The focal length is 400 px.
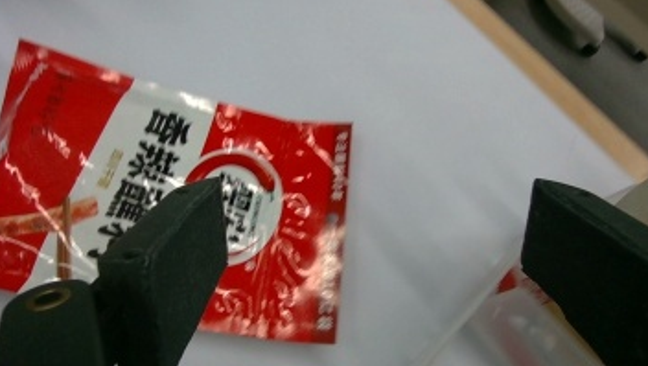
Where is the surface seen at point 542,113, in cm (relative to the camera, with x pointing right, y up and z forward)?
(22.4, 7.2, 39.8)

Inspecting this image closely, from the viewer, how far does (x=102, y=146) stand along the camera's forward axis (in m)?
0.24

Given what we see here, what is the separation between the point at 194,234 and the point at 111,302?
0.02m

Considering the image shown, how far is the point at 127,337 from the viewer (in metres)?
0.07

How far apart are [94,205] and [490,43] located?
0.41 meters

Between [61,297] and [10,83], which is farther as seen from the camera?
[10,83]

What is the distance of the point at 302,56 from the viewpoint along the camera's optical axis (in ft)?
1.13

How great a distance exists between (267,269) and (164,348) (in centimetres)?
17.3

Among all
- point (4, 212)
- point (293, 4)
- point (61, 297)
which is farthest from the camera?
point (293, 4)

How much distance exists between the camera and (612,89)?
61.67 inches

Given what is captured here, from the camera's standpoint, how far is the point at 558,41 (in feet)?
5.33

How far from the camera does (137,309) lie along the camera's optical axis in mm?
65

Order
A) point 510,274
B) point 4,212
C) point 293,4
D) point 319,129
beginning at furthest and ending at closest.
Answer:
point 293,4
point 319,129
point 510,274
point 4,212

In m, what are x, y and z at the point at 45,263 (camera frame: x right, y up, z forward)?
(-0.140, -0.041, 0.206)

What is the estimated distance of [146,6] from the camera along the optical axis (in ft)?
1.06

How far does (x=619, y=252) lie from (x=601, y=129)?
0.47 metres

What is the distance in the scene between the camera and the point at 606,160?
1.280 feet

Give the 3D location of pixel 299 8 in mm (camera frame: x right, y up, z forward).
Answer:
(-23, 164, 372)

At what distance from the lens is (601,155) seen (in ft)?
1.29

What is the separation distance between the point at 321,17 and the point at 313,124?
13.3 centimetres

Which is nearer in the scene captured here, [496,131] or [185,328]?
[185,328]

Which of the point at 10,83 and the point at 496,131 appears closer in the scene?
the point at 10,83

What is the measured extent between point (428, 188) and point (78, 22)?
0.29 metres
